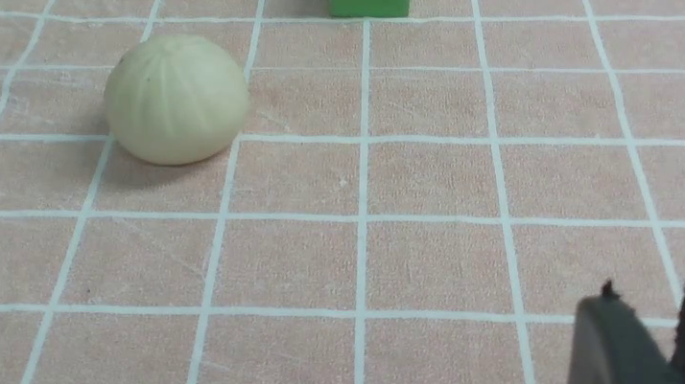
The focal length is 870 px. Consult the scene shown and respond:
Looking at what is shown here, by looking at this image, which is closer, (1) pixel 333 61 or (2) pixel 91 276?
(2) pixel 91 276

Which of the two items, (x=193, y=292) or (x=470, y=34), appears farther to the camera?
(x=470, y=34)

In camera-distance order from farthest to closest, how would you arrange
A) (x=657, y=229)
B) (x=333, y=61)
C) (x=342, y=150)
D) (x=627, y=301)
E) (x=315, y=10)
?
(x=315, y=10) → (x=333, y=61) → (x=342, y=150) → (x=657, y=229) → (x=627, y=301)

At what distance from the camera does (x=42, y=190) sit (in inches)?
12.68

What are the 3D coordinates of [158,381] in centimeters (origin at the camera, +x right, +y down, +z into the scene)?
(-5.5, 5.7, 26.4)

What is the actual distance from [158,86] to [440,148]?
0.108 m

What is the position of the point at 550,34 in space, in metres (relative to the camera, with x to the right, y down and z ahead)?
(0.091, -0.069, 0.383)

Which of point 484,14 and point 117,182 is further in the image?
point 484,14

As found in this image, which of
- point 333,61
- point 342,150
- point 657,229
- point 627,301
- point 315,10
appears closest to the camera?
point 627,301

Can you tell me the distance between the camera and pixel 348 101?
13.92 inches

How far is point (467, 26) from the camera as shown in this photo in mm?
389

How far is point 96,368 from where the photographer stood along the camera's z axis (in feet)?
0.877

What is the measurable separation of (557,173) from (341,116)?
0.284 feet

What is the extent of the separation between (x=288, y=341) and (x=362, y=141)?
3.76 inches

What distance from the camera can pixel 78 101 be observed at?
359 mm

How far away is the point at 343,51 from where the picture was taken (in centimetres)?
37.9

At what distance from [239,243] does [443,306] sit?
73 millimetres

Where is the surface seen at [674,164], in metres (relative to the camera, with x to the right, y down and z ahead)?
(0.121, -0.010, 0.324)

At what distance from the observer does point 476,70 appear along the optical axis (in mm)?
366

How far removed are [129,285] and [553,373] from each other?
137mm

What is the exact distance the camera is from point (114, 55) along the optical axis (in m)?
0.381

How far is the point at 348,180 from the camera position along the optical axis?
321 mm

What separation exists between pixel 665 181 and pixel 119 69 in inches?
7.96
